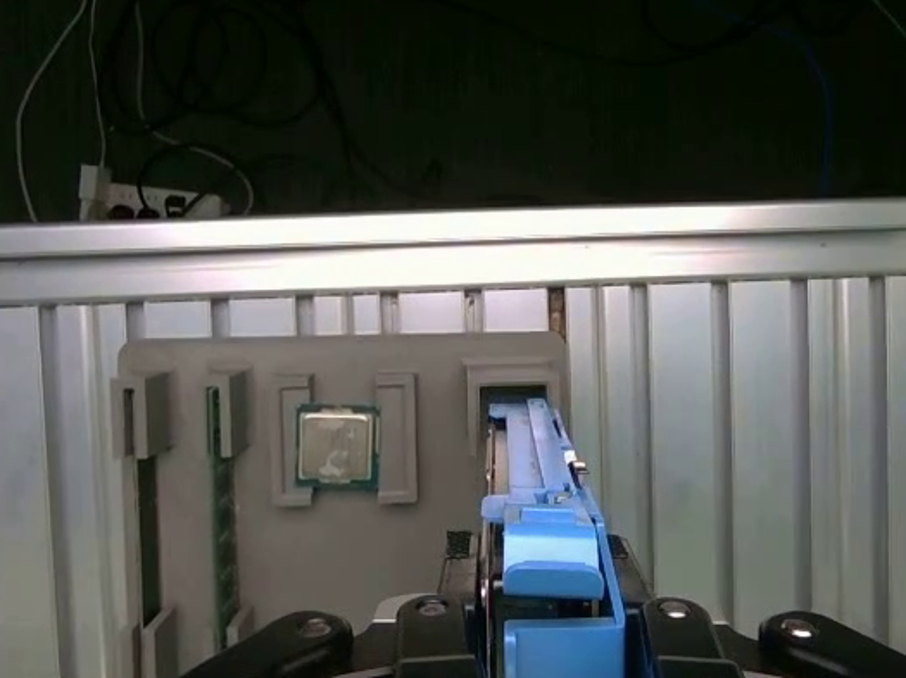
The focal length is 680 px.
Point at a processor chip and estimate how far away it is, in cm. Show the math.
Location: (335, 440)
Endpoints: (336, 406), (336, 485)
Size in pixels = 485 - 406 = 79 px
Real size ≈ 3.6 cm
Depth = focal length * real size / size in pixels = 680 * 3.6 / 79 = 31.0 cm
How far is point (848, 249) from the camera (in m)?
0.335
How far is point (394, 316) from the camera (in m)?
0.326
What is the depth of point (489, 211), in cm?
32.7
